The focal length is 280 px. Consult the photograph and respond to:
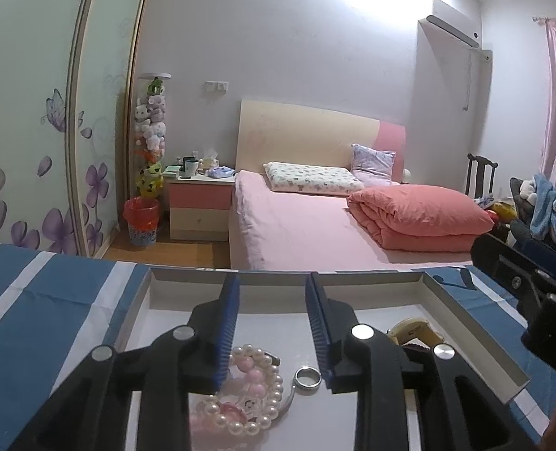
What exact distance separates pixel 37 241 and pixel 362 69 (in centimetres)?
253.6

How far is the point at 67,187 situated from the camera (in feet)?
3.58

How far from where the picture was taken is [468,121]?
237.4 centimetres

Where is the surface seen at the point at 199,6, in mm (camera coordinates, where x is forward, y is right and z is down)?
(1576, -605, -1700)

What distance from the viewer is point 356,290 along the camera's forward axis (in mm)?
298

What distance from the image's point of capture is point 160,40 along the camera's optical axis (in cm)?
162.4

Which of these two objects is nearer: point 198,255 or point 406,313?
point 406,313

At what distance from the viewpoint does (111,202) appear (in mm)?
1691

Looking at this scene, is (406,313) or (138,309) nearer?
(138,309)

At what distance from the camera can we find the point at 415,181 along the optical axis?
8.166ft

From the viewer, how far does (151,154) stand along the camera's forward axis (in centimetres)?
177.0

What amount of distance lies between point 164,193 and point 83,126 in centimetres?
83.3

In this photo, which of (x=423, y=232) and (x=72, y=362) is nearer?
(x=72, y=362)

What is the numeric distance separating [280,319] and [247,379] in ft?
0.31

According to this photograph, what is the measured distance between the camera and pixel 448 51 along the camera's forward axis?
2.03m

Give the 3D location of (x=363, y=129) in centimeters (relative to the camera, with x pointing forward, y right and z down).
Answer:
(213.2, 72.3, -79.7)

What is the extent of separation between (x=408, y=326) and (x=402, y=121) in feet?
8.23

